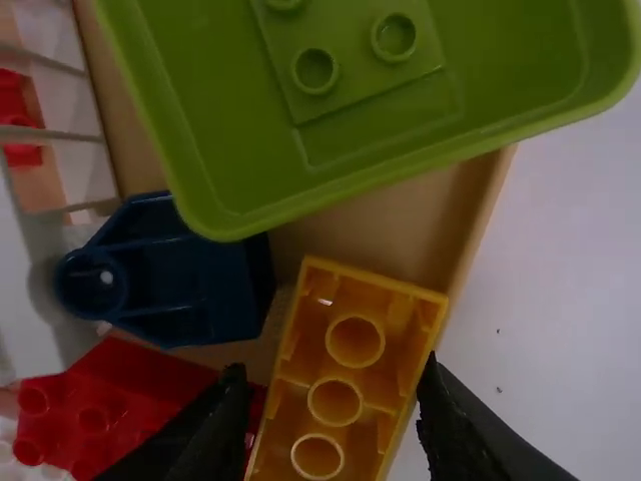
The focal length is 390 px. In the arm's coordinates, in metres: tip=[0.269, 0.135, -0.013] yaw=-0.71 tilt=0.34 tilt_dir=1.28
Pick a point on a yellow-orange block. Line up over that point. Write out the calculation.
Yellow-orange block: pixel (335, 402)
Spot straight below the gripper: (331, 386)
Offset right in the picture ≈ 0.002 m
Offset up in the picture ≈ -0.002 m
Picture right, in the arm's axes = (cos(yaw), sin(yaw)) = (cos(-0.71), sin(-0.71)) = (0.758, -0.652)
Picture up, in the arm's axes = (-sin(yaw), cos(yaw)) = (0.652, 0.758)
Move = offset right × picture right + offset up × picture up = 0.002 × (0.758, -0.652) + (-0.002) × (0.652, 0.758) = (0.000, -0.003) m
Goal = tip + move = (0.269, 0.135) + (0.000, -0.003) = (0.269, 0.132) m
Distance to move = √(0.000² + (-0.003)²) = 0.003 m
Lined up before moving (within 0.02 m)? 0.003 < 0.02, so yes
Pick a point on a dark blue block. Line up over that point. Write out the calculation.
Dark blue block: pixel (190, 276)
Spot straight below the gripper: (331, 386)
Offset right in the picture ≈ -0.027 m
Offset up in the picture ≈ 0.030 m
Picture right, in the arm's axes = (cos(yaw), sin(yaw)) = (cos(-0.71), sin(-0.71)) = (0.758, -0.652)
Picture up, in the arm's axes = (-sin(yaw), cos(yaw)) = (0.652, 0.758)
Move = offset right × picture right + offset up × picture up = -0.027 × (0.758, -0.652) + 0.030 × (0.652, 0.758) = (-0.001, 0.040) m
Goal = tip + move = (0.269, 0.135) + (-0.001, 0.040) = (0.268, 0.175) m
Distance to move = √((-0.001)² + 0.040²) = 0.040 m
Lined up before moving (within 0.02 m)? 0.040 ≥ 0.02, so no
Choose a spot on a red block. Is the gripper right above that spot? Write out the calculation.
Red block: pixel (111, 412)
Spot straight below the gripper: (331, 386)
Offset right in the picture ≈ -0.055 m
Offset up in the picture ≈ -0.008 m
Picture right, in the arm's axes = (cos(yaw), sin(yaw)) = (cos(-0.71), sin(-0.71)) = (0.758, -0.652)
Picture up, in the arm's axes = (-sin(yaw), cos(yaw)) = (0.652, 0.758)
Move = offset right × picture right + offset up × picture up = -0.055 × (0.758, -0.652) + (-0.008) × (0.652, 0.758) = (-0.047, 0.030) m
Goal = tip + move = (0.269, 0.135) + (-0.047, 0.030) = (0.222, 0.165) m
Distance to move = √((-0.047)² + 0.030²) = 0.056 m
Lined up (within 0.02 m)? 0.056 ≥ 0.02, so no
